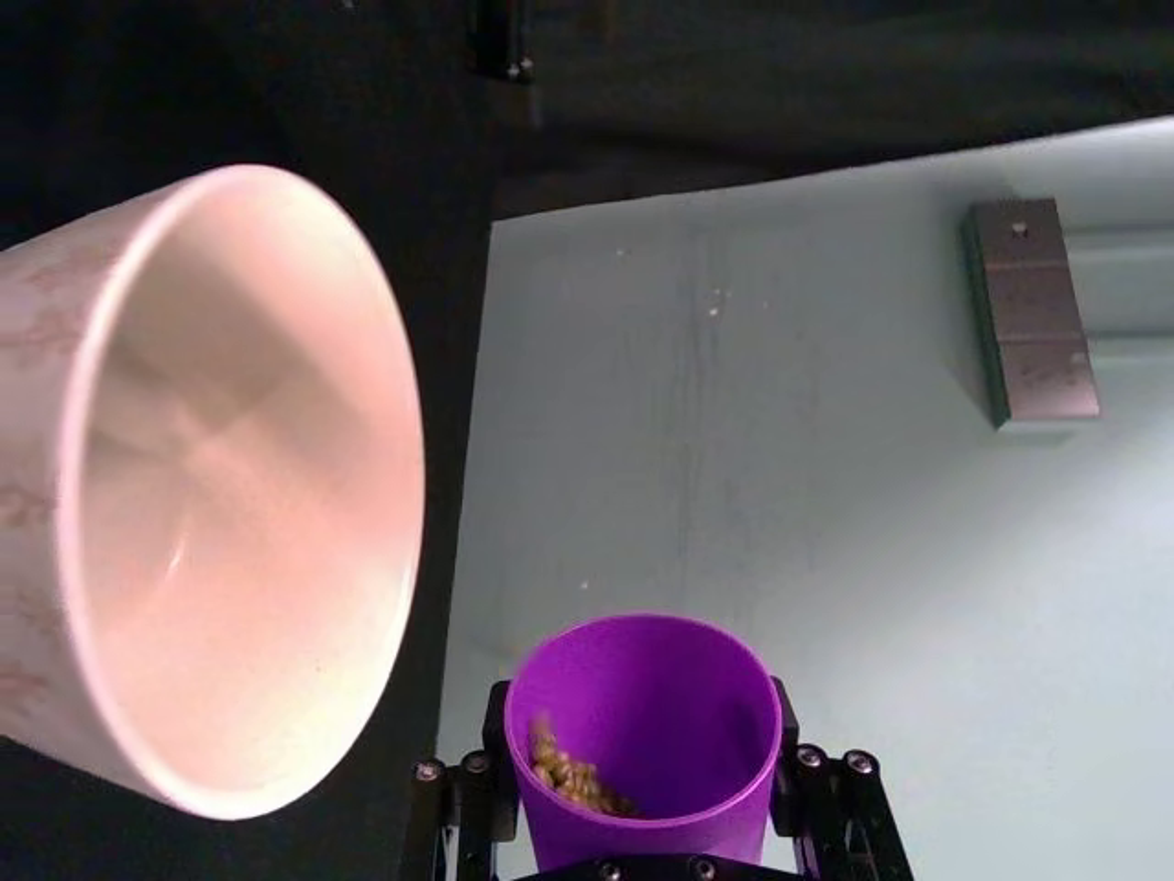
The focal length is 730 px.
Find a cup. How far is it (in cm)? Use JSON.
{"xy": [213, 448], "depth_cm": 21.5}
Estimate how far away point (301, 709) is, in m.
0.175
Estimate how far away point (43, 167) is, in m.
0.184
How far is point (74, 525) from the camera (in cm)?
9.8
